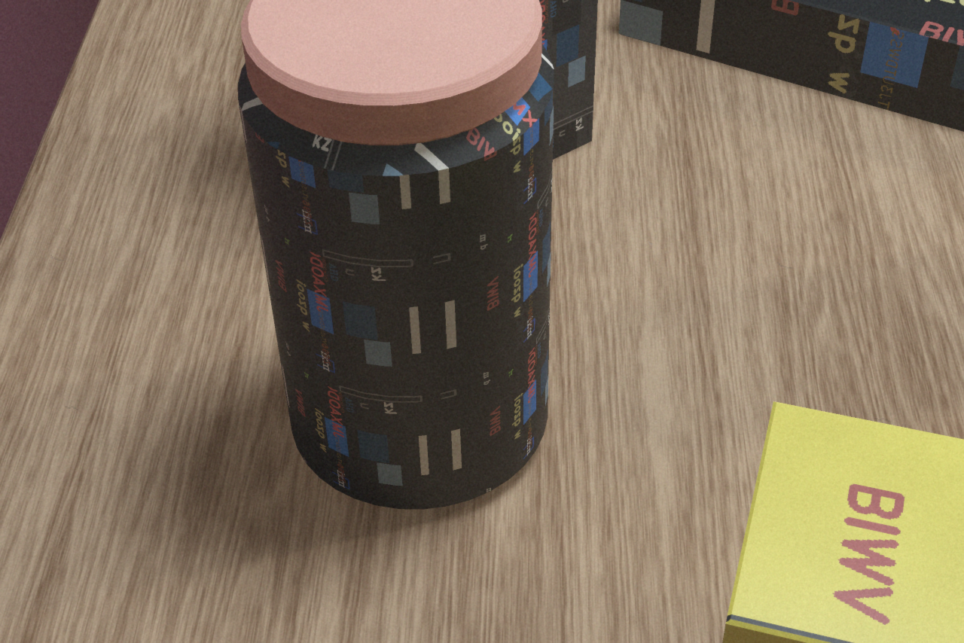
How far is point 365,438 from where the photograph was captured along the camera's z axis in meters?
0.419

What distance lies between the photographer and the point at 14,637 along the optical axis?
41.6 centimetres

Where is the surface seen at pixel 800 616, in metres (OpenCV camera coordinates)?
(0.065, 0.060, 0.299)

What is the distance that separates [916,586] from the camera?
30.4 centimetres

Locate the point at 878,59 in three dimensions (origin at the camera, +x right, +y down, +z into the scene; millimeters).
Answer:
(154, -102, 573)

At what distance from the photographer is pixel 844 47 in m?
0.577

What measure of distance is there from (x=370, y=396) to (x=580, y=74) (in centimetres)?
19.3

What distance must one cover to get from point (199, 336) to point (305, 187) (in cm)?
15.5

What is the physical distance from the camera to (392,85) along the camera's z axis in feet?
1.124

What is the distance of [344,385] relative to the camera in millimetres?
407

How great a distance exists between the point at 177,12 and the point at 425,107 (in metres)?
0.340

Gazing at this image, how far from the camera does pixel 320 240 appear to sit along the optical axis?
37.1 centimetres

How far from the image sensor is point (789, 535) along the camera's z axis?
1.029 ft

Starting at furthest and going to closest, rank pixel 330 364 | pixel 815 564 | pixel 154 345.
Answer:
1. pixel 154 345
2. pixel 330 364
3. pixel 815 564

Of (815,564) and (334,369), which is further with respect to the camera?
(334,369)

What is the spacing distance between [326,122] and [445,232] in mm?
41

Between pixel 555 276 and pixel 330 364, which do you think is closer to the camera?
pixel 330 364
